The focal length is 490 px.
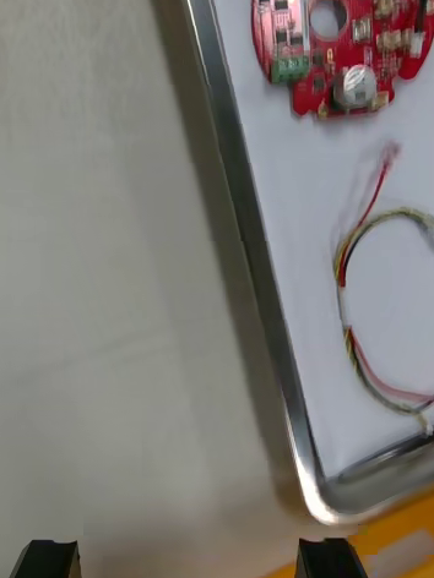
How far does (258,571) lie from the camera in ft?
0.990

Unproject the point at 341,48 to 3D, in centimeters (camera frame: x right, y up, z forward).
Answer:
(6.2, 12.0, 25.1)

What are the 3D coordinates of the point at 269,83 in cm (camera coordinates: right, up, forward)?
(2.6, 10.2, 24.8)

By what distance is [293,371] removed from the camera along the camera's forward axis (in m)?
0.261

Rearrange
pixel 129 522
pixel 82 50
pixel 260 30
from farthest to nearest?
pixel 129 522 > pixel 260 30 > pixel 82 50

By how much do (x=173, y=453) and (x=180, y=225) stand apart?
12.7cm

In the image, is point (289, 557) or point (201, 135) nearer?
point (201, 135)

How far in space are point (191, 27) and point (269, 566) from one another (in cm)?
31.1

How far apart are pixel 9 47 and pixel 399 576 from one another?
332 millimetres

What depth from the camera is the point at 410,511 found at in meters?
0.314

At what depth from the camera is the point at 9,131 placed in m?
0.215

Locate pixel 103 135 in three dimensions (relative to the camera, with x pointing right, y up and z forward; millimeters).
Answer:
(-53, 72, 228)

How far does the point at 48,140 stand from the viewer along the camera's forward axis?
0.724 feet

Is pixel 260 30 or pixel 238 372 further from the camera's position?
pixel 238 372

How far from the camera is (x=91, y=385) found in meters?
0.245

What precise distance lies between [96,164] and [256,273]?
94 millimetres

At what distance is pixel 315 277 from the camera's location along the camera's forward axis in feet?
0.904

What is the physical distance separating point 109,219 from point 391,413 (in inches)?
8.37

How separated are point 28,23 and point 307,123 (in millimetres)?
139

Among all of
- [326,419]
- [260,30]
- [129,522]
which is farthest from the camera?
[326,419]

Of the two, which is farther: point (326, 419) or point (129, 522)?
point (326, 419)

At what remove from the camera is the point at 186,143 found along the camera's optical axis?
0.789 ft

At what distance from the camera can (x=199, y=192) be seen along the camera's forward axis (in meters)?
0.247
